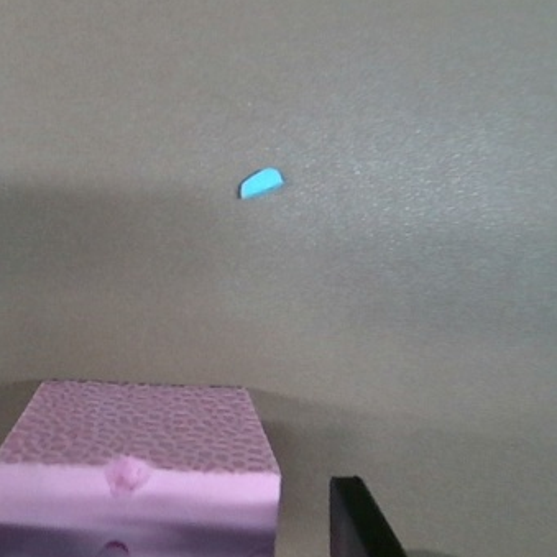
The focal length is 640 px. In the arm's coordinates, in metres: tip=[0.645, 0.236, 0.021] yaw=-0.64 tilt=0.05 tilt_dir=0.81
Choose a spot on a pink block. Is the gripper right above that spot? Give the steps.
Pink block: pixel (138, 516)
Going straight down, the gripper lands at: (144, 487)
Gap right in the image ≈ 0.001 m
Gap up in the image ≈ 0.009 m, ignoring height (the point only appears below the landing spot because of the viewpoint)
Image right, in the arm's axes = (cos(yaw), sin(yaw)) = (cos(-0.64), sin(-0.64)) = (0.802, -0.597)
Image up, in the arm's axes = (-sin(yaw), cos(yaw)) = (0.597, 0.802)
Move = gap right × image right + gap up × image up = 0.001 × (0.802, -0.597) + 0.009 × (0.597, 0.802) = (0.006, 0.007) m
Goal = tip + move = (0.645, 0.236) + (0.006, 0.007) = (0.651, 0.243) m
Length of the move = √(0.006² + 0.007²) = 0.009 m
Lined up (within 0.02 m)? 0.009 < 0.02, so yes
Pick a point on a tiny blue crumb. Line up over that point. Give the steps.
Tiny blue crumb: pixel (260, 183)
Going straight down, the gripper lands at: (144, 487)
Gap right in the image ≈ 0.034 m
Gap up in the image ≈ 0.079 m
Image right, in the arm's axes = (cos(yaw), sin(yaw)) = (cos(-0.64), sin(-0.64)) = (0.802, -0.597)
Image up, in the arm's axes = (-sin(yaw), cos(yaw)) = (0.597, 0.802)
Move = gap right × image right + gap up × image up = 0.034 × (0.802, -0.597) + 0.079 × (0.597, 0.802) = (0.074, 0.043) m
Goal = tip + move = (0.645, 0.236) + (0.074, 0.043) = (0.719, 0.279) m
Length of the move = √(0.074² + 0.043²) = 0.086 m
Lined up already (within 0.02 m)? 0.086 ≥ 0.02, so no
